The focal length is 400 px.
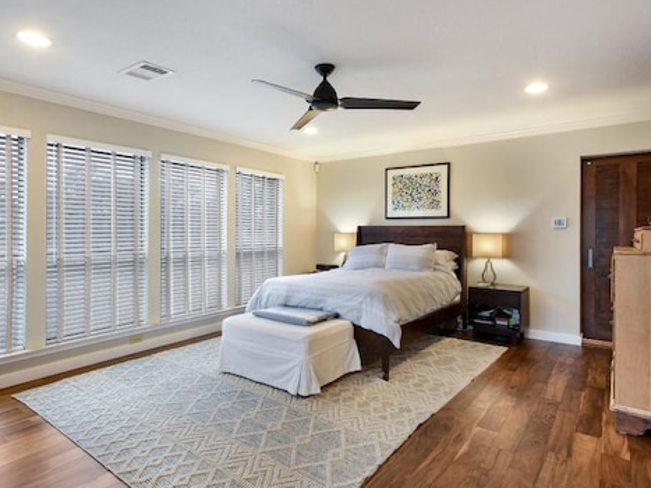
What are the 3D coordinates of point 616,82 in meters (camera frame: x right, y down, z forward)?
(2.52, -1.40, 3.44)

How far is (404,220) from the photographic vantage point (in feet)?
18.9

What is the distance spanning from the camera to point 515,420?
2.75 m

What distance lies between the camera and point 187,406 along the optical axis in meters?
2.93

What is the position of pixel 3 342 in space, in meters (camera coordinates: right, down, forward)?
(-2.73, 0.83, 3.33)

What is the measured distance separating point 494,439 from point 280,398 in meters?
1.50

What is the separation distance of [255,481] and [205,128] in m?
4.02

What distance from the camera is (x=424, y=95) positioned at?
372 cm

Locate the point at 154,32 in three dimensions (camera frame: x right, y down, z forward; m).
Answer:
(-1.11, -1.37, 2.52)

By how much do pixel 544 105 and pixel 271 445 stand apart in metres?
4.03

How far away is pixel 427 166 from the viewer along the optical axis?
18.1ft

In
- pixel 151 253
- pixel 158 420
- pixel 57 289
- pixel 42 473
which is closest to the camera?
pixel 42 473

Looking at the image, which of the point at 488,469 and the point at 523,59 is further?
the point at 523,59

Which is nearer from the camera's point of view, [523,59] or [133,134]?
[523,59]

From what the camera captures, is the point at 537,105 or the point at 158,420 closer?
the point at 158,420

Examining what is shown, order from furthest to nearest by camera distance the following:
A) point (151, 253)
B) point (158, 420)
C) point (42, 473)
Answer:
point (151, 253) > point (158, 420) > point (42, 473)

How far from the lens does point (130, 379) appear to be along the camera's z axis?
347 centimetres

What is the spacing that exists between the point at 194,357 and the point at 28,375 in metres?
1.40

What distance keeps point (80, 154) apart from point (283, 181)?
2.88m

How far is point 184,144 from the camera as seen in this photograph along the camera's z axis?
4711mm

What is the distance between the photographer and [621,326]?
2572mm

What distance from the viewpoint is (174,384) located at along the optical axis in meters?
3.36

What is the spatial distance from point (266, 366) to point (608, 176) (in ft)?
13.6
